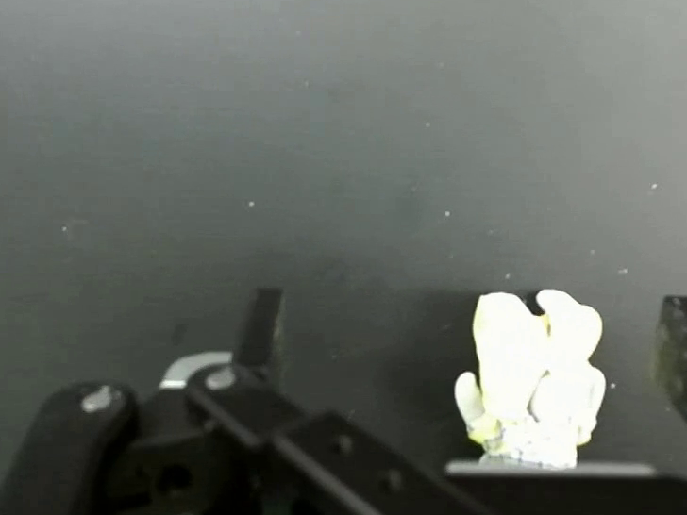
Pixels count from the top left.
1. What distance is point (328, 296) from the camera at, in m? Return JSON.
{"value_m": 0.24}
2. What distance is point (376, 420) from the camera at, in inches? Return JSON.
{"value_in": 10}
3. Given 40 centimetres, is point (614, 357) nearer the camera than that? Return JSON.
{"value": true}
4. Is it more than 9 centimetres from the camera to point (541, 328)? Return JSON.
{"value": true}
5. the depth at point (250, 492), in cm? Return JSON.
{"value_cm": 10}
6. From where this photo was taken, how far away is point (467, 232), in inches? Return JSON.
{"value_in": 9}
